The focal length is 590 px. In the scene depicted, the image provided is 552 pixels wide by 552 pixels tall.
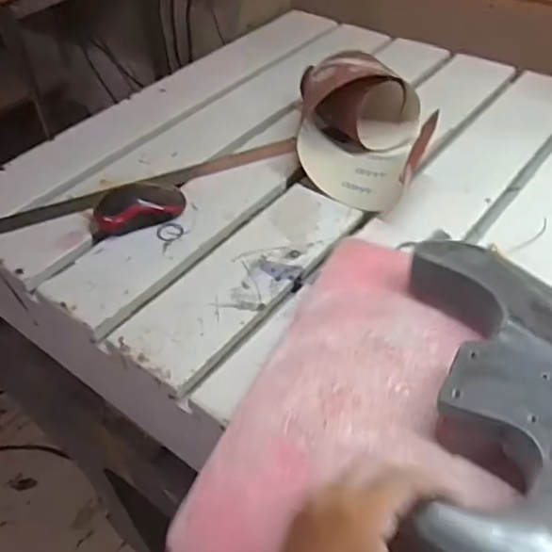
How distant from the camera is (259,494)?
16.03 inches

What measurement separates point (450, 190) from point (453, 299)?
0.199 meters

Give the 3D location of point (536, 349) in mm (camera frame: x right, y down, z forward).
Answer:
(189, 54, 425)

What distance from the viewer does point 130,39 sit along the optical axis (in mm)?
1655

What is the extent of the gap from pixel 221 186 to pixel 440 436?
1.210ft

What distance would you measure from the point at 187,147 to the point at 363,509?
0.521m

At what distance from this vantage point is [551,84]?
0.811 meters

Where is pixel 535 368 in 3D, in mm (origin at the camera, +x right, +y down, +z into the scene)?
(183, 66, 414)

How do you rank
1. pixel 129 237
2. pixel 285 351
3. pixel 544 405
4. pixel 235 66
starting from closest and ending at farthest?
1. pixel 544 405
2. pixel 285 351
3. pixel 129 237
4. pixel 235 66

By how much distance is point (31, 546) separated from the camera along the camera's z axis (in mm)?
1194

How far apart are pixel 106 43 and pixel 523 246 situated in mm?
1419

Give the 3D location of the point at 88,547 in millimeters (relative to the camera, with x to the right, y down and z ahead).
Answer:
(-375, 543, 1171)

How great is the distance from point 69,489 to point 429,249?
1064 millimetres

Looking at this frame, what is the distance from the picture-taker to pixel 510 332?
43.9cm

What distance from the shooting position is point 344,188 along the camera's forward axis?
0.655m

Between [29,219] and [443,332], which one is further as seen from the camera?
[29,219]

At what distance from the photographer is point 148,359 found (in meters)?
0.495

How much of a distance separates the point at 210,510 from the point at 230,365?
12.7 cm

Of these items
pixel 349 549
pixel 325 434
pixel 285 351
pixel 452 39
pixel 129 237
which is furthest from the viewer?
pixel 452 39

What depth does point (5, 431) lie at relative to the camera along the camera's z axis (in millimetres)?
1355

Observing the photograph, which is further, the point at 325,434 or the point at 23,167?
the point at 23,167

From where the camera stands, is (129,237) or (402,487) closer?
(402,487)

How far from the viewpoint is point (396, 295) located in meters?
0.526
